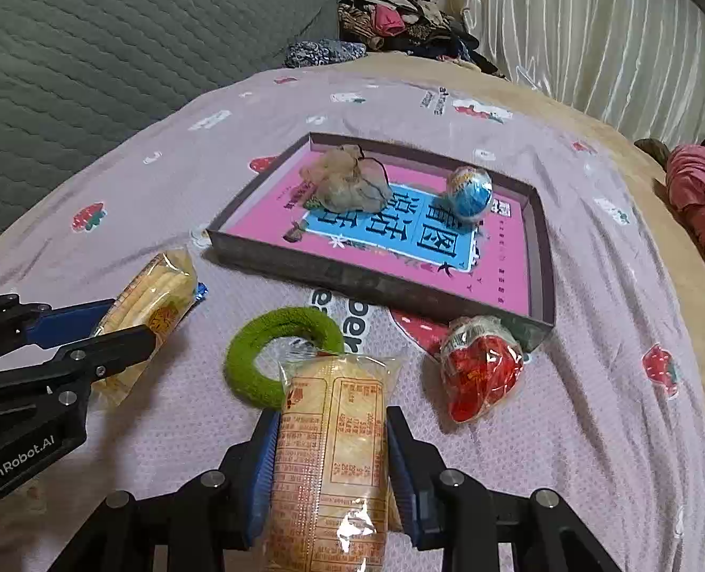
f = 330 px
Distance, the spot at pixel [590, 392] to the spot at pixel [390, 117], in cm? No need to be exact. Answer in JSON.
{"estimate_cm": 51}
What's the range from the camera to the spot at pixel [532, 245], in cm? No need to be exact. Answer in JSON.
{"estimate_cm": 31}
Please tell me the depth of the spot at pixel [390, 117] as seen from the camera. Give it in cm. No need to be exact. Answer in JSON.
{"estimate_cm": 52}
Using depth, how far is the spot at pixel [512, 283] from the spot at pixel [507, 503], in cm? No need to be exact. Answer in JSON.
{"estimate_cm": 25}
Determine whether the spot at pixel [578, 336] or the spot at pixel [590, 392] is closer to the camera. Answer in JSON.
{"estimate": "spot at pixel [590, 392]"}
